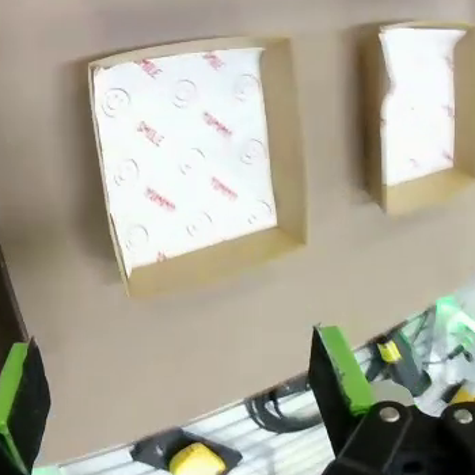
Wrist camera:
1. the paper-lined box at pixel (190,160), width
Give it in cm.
Around 13.5 cm.
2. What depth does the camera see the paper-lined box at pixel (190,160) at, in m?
Around 0.320 m.
